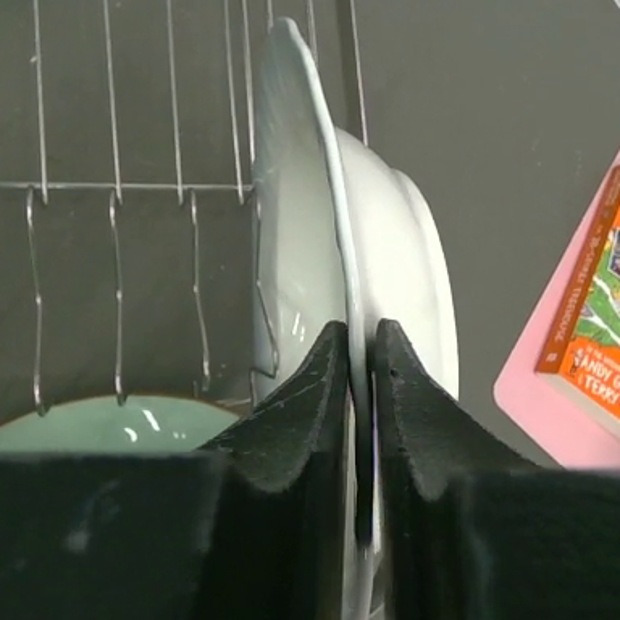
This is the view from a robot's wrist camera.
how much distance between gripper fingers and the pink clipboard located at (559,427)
36.6 cm
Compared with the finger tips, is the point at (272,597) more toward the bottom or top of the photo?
bottom
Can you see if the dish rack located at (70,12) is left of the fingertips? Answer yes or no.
yes
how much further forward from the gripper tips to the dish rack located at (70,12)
21.8 cm
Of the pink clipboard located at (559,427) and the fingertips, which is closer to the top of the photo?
the fingertips
